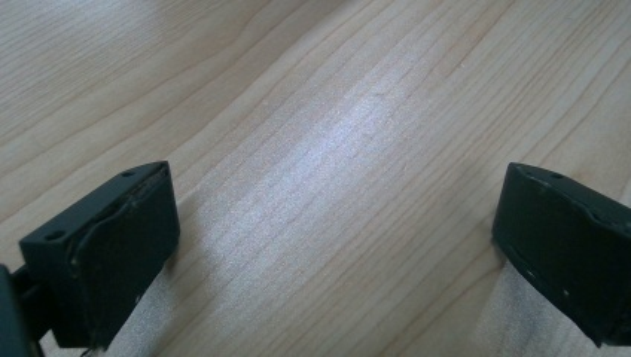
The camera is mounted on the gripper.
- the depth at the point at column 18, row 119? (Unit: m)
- about 0.110 m
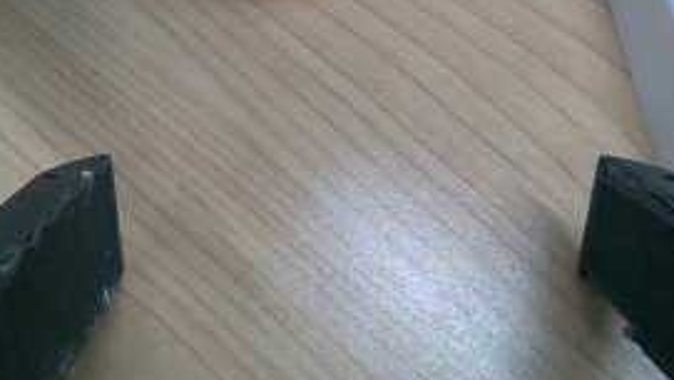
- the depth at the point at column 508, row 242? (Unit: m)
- about 0.106 m
